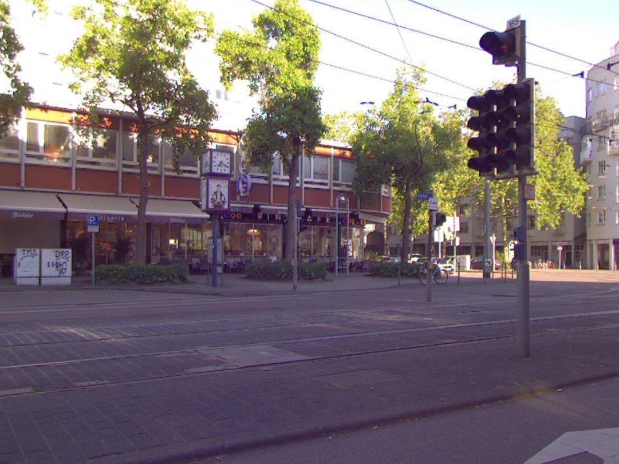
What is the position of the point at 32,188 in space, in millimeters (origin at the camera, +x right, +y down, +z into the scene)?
(-12856, -1942, 25570)

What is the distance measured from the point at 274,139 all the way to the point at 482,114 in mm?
20400

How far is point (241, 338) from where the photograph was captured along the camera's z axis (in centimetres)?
853

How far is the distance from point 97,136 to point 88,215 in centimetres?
1023

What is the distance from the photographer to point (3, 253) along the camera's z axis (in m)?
26.5

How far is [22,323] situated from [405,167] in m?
27.4

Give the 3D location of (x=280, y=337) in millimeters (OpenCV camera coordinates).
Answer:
(-463, 1569, 8645)

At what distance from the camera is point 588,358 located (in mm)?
7254

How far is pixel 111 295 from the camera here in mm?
18046

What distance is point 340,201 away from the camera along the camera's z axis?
36.6 metres

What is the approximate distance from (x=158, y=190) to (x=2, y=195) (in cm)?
768

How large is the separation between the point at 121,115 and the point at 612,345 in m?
25.2

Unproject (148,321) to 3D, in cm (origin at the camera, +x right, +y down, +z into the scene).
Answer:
(-296, 158, 1019)

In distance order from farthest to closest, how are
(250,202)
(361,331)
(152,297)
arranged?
(250,202) > (152,297) > (361,331)

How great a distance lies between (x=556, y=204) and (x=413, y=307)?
64613mm

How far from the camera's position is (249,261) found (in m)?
28.4

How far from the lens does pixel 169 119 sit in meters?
25.6

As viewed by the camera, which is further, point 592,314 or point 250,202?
point 250,202

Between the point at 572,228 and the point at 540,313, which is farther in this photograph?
the point at 572,228

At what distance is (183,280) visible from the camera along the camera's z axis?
78.4 feet

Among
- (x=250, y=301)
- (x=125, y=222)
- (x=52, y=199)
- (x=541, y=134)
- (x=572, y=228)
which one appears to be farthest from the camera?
(x=572, y=228)

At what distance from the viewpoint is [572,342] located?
337 inches
